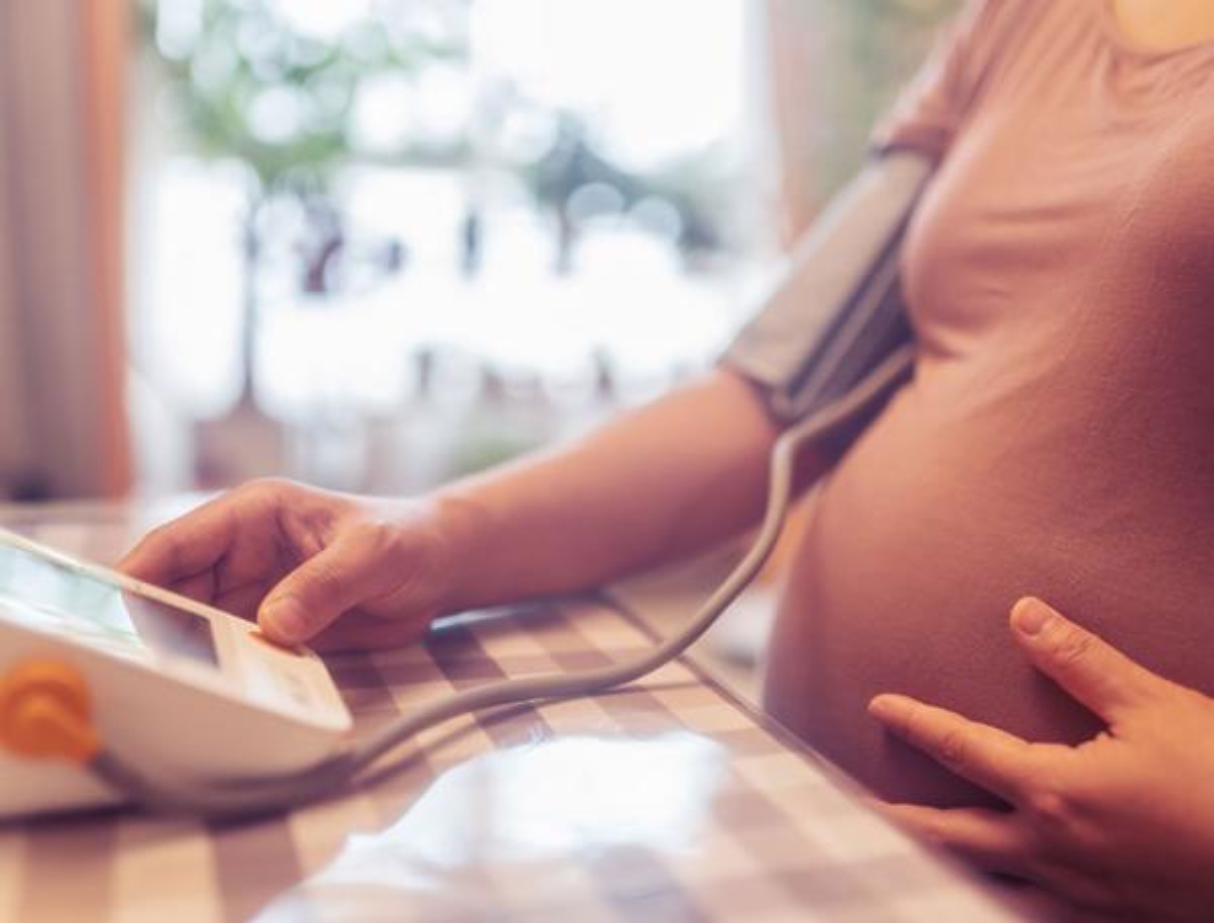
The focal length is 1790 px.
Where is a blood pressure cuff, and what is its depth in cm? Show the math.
Location: (836, 298)
Edges: (777, 420), (907, 152)
Span in pixels = √((907 − 777)² + (420 − 152)²) = 298 px
Real span ≈ 13.5 cm
Distance from the camera = focal length × real span / span in pixels = 1790 × 13.5 / 298 = 81.1 cm
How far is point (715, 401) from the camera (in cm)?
81.8
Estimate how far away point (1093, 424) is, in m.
0.666
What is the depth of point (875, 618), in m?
0.708
